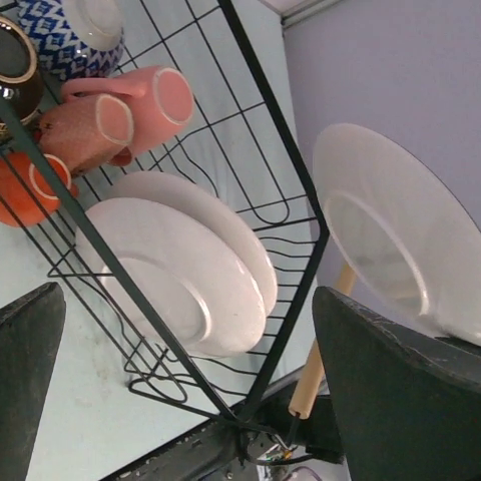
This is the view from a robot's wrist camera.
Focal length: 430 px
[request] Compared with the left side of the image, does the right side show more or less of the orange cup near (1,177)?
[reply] Less.
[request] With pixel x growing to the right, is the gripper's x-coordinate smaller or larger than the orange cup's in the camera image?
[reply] Larger.
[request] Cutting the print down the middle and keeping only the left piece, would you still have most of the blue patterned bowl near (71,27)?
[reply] Yes.
